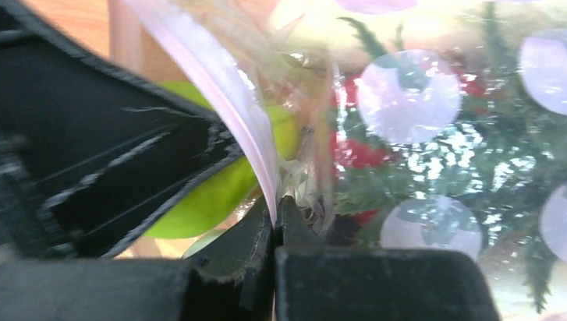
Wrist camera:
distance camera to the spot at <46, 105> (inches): 4
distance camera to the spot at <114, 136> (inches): 4
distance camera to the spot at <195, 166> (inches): 5
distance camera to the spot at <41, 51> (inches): 3
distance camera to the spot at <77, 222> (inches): 4
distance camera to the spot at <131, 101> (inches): 4
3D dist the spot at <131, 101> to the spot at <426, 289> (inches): 4
